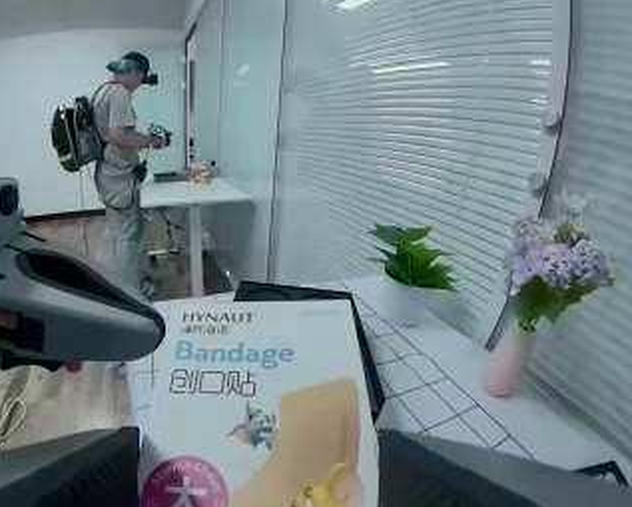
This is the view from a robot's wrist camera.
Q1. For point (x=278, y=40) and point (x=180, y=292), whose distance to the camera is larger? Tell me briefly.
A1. Of point (x=278, y=40) and point (x=180, y=292), the one with the larger depth is point (x=180, y=292).

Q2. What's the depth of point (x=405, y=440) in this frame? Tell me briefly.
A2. From the viewpoint of this photo, point (x=405, y=440) is 7.7 centimeters away.

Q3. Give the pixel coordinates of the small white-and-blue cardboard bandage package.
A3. (x=260, y=434)

